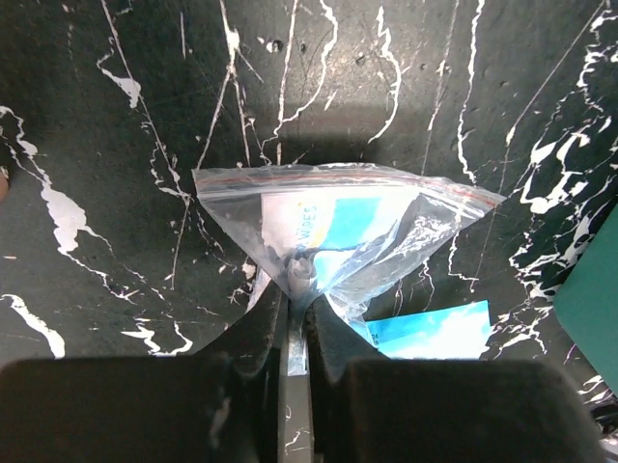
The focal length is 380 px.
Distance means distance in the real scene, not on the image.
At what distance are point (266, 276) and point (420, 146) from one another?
7.6 centimetres

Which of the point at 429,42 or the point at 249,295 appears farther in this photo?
the point at 249,295

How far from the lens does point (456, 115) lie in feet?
0.415

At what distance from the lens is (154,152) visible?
11.6 centimetres

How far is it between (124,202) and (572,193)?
0.181m

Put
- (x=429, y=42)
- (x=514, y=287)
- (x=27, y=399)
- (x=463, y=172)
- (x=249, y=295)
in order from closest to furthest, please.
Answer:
(x=27, y=399)
(x=429, y=42)
(x=463, y=172)
(x=249, y=295)
(x=514, y=287)

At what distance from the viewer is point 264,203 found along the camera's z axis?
0.121m

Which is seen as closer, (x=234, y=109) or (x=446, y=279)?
(x=234, y=109)

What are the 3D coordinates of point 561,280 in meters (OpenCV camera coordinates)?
(0.146, 0.026, 0.212)

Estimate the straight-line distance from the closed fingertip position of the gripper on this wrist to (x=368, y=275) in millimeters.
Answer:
29

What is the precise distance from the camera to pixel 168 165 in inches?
4.70

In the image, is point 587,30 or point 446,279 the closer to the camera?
point 587,30

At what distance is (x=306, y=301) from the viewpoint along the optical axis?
118 mm

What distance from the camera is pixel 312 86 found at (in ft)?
0.363

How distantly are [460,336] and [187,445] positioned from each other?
0.190 metres

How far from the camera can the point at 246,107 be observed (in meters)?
0.111

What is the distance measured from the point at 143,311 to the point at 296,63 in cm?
12.1

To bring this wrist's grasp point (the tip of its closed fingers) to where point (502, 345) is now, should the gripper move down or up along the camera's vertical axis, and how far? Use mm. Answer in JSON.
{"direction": "down", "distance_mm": 57}

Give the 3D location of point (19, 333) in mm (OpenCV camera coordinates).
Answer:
(-120, 42, 159)

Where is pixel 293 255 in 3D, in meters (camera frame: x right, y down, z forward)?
(-0.003, 0.007, 0.126)

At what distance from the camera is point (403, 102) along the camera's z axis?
0.392 ft

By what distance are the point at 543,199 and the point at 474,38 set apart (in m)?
0.086

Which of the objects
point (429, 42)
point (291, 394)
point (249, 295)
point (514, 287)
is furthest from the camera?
point (291, 394)

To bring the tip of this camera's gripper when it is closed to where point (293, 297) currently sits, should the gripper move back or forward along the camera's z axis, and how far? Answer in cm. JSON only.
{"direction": "back", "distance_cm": 3.0}

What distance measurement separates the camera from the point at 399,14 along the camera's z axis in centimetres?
10.2

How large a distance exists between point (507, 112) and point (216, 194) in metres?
0.103

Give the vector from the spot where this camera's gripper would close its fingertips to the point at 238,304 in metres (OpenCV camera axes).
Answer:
(-0.027, 0.013, 0.024)
